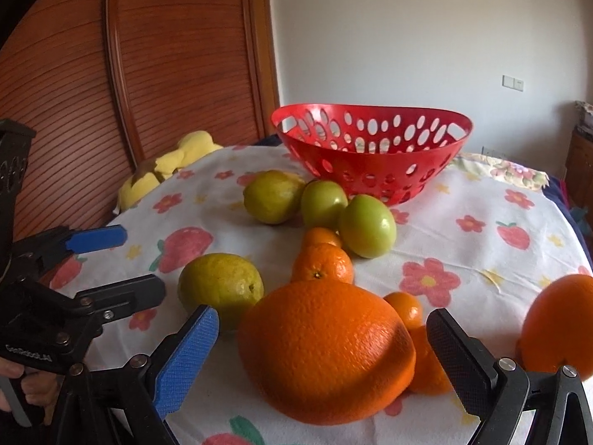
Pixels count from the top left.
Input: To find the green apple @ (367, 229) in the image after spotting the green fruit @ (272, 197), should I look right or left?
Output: right
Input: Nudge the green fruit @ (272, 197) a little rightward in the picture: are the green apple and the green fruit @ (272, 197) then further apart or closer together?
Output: closer together
